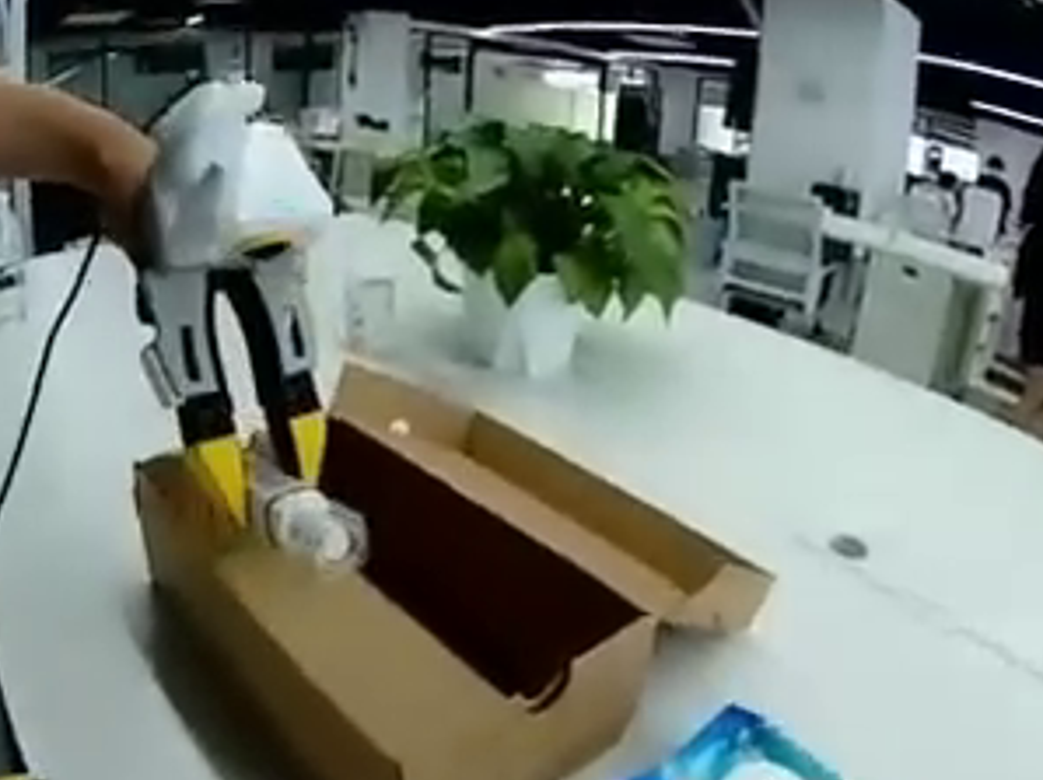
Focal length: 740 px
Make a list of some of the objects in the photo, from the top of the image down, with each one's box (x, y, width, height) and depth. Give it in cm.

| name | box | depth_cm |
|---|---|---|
| green potted plant | [374, 122, 312, 252] | 75.7 |
| white office chair | [952, 182, 52, 70] | 404.4 |
| white office chair | [718, 185, 115, 147] | 307.2 |

